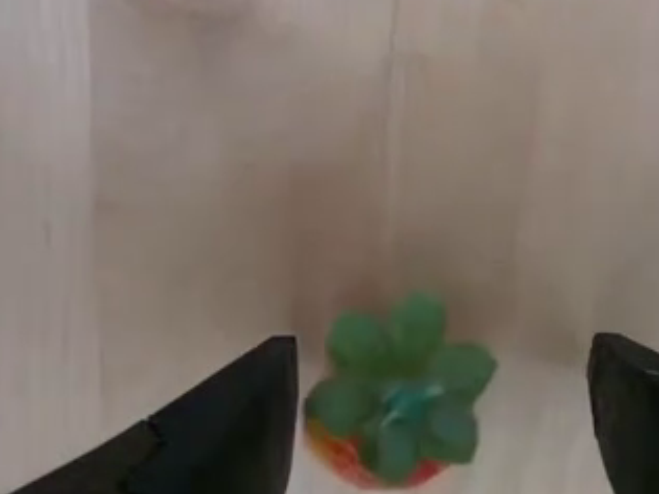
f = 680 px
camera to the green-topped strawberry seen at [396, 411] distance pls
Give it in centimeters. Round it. 10
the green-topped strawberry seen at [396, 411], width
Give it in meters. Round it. 0.02
